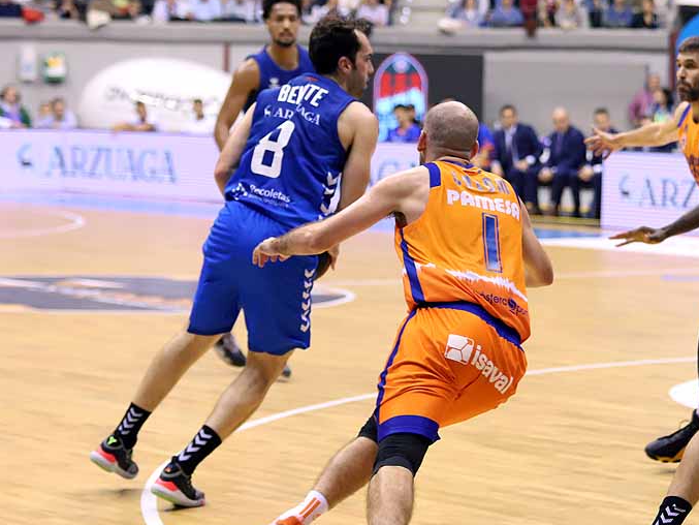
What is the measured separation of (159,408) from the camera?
349 inches

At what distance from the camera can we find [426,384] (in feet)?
17.2

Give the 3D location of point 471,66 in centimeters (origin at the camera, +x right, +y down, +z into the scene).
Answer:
(189, -304, 2500)

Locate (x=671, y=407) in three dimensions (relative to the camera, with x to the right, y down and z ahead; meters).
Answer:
(1.80, 0.81, 8.99)

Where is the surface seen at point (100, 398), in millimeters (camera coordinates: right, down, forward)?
(-1379, 753, 9103)

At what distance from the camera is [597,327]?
12.2 m

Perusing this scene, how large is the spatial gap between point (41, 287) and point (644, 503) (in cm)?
808

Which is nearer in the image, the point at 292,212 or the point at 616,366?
the point at 292,212

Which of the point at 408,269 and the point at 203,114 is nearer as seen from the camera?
the point at 408,269

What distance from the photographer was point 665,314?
42.3 feet

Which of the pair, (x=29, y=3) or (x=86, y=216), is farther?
(x=29, y=3)

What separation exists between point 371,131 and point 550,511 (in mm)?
1739

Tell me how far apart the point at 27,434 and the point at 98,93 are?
19063 millimetres

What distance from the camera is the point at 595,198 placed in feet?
69.0

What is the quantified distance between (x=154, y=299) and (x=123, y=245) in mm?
4194

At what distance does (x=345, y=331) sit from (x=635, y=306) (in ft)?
9.34

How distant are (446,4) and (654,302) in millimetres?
14427

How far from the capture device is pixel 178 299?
13255 mm

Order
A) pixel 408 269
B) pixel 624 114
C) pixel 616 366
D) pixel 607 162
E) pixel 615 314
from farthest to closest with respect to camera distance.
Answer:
1. pixel 624 114
2. pixel 607 162
3. pixel 615 314
4. pixel 616 366
5. pixel 408 269

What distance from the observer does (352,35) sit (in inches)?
262

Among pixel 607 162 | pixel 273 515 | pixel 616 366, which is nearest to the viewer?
pixel 273 515

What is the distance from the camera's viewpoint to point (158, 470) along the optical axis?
738cm

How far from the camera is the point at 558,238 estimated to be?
1903 cm
